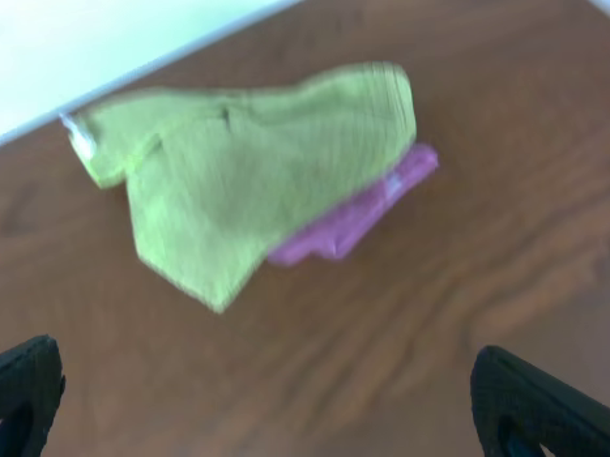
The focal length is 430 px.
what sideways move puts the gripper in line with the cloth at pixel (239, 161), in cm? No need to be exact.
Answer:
Left by 2 centimeters.
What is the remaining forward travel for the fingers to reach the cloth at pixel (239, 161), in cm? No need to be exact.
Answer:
22 centimeters.
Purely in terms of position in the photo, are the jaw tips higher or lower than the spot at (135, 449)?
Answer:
Higher.
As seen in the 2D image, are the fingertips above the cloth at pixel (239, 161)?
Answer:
No.
